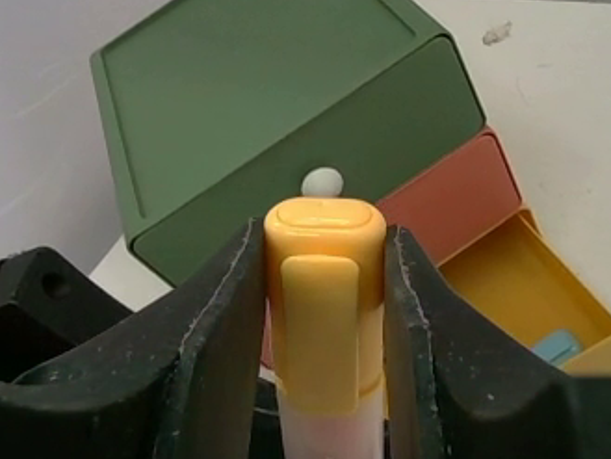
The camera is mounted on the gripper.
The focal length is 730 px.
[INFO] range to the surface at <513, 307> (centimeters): 48.0
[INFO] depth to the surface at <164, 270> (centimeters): 36.9
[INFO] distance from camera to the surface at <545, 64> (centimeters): 60.2
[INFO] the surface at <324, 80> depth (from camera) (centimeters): 36.4
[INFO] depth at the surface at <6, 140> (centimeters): 68.6
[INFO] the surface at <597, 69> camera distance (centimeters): 57.0
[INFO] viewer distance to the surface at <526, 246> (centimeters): 49.3
